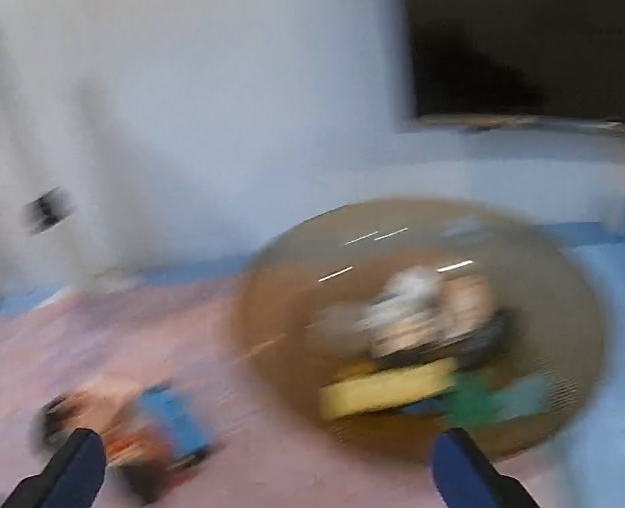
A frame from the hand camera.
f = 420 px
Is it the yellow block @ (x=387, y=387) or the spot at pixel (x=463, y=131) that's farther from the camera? the spot at pixel (x=463, y=131)
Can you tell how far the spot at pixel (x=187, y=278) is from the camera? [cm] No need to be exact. about 47 cm
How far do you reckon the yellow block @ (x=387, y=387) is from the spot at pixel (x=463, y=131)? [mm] about 301 mm
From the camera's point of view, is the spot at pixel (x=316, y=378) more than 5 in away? yes
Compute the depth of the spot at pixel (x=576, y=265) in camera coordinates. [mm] about 280 mm
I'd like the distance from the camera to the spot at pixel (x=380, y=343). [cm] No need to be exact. about 29 cm
